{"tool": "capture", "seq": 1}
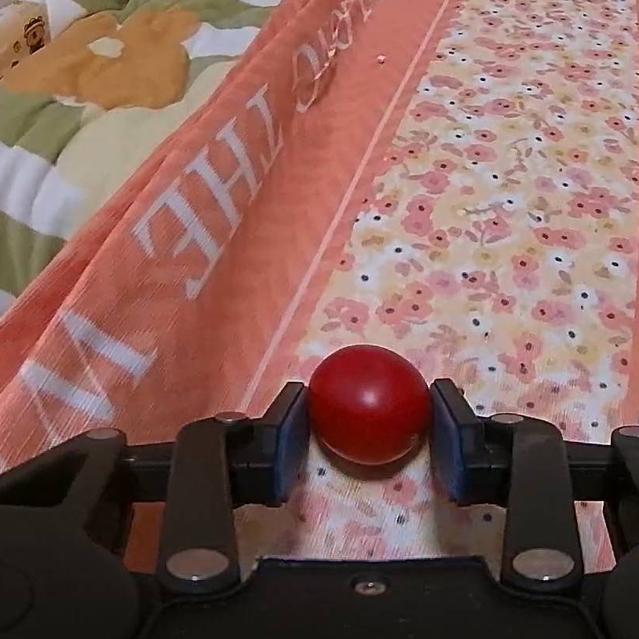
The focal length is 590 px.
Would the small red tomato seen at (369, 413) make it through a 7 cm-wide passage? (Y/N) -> Y
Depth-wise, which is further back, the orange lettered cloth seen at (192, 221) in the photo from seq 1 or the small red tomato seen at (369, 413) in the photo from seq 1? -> orange lettered cloth
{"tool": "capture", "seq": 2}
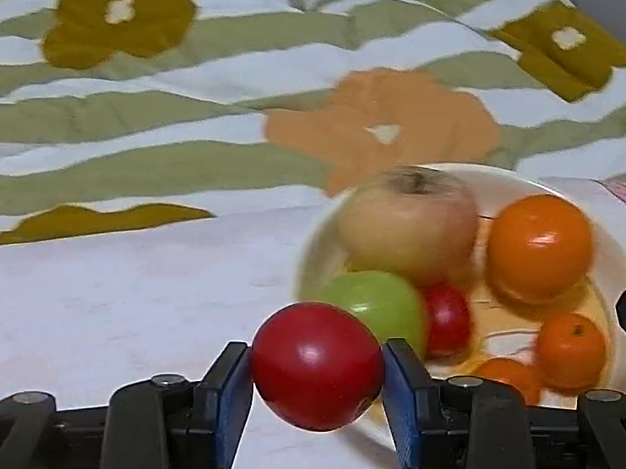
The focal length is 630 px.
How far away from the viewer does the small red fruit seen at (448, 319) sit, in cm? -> 30.3
